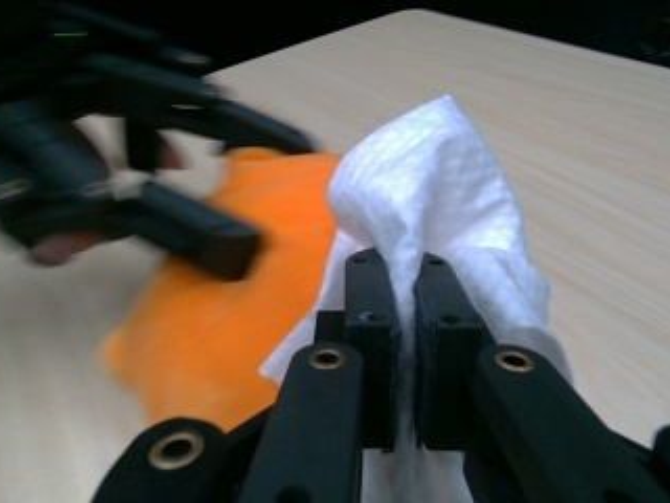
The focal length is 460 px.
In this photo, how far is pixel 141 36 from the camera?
0.590ft

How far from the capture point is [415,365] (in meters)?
0.083

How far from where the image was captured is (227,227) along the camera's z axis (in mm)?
115

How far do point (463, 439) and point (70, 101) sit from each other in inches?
6.94

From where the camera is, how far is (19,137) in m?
0.131

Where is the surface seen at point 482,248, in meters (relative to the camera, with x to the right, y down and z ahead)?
(0.036, -0.001, 0.111)

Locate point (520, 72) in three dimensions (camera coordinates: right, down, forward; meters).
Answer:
(0.184, -0.178, 0.445)

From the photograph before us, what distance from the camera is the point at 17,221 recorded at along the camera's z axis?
126mm

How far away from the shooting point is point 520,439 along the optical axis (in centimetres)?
5.2

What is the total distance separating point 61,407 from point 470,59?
0.471 meters

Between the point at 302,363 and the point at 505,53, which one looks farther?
the point at 505,53

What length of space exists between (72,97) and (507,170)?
26.7 centimetres

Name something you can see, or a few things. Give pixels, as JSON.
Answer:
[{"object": "white tissue", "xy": [438, 179]}]

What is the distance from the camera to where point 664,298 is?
0.737 feet

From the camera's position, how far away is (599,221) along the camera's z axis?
0.272m

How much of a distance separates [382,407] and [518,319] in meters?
0.035

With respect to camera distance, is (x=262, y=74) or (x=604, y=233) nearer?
(x=604, y=233)

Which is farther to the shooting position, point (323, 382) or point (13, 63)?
point (13, 63)
